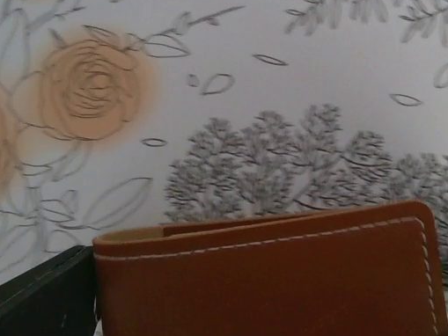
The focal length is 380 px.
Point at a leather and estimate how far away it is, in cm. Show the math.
Location: (318, 274)
Opposite edges: (99, 300), (440, 269)
Apparent size = sqrt((440 - 99)^2 + (300 - 269)^2) = 342 px
Real size: about 7.4 cm
Distance = focal length * real size / apparent size = 380 * 7.4 / 342 = 8.2 cm
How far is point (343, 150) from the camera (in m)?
0.099
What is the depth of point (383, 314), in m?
0.079
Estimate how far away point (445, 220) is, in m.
0.099
